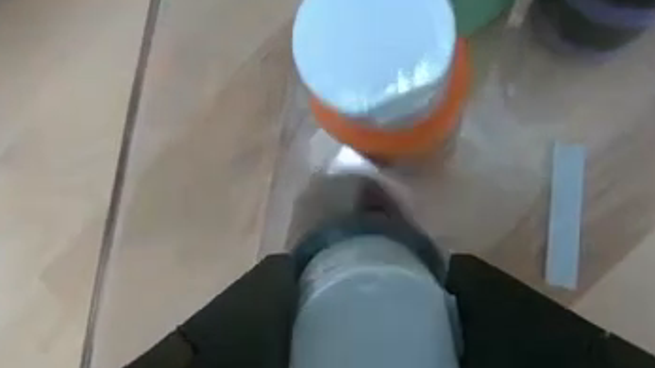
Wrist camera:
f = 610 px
Prompt: Given point <242, 127> and the white-capped bottle at <369, 340>, return the one closer to the camera.
Response: white-capped bottle at <369, 340>

Prompt: At what distance from the camera does point <89, 238> appear? [cm] Digits only.
Response: 21.9

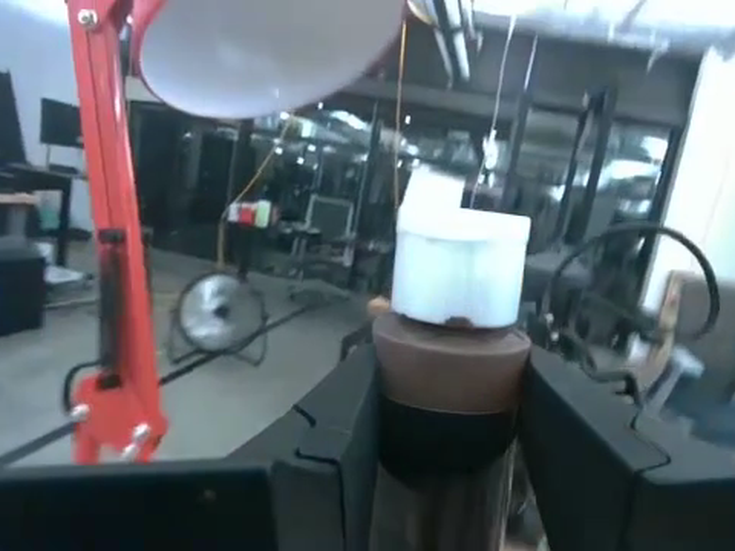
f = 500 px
Prompt: Given point <161, 35> and the brown bottle at <450, 375>, return the one closer to the camera.
Response: brown bottle at <450, 375>

Prompt: At what distance from the camera does the white cap at <458, 268> appear? [cm] Digits only.
Response: 9.0

